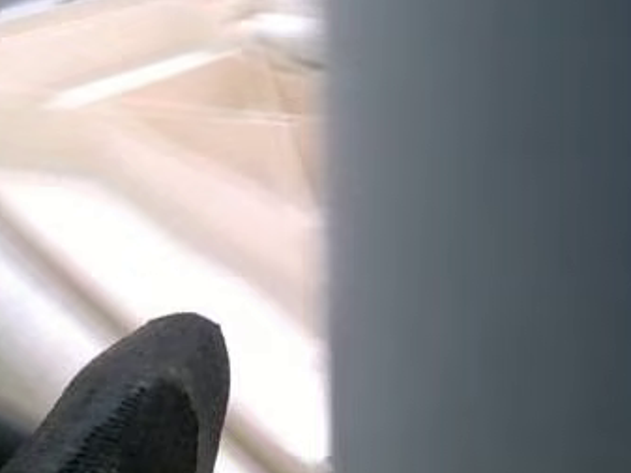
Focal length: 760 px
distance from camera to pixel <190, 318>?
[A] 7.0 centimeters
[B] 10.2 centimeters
B
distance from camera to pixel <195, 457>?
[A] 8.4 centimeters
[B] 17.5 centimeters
A
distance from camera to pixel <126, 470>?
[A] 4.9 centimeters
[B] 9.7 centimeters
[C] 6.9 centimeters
C
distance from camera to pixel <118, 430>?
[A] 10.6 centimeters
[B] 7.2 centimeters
B
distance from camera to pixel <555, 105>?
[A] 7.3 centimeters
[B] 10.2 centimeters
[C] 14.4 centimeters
A
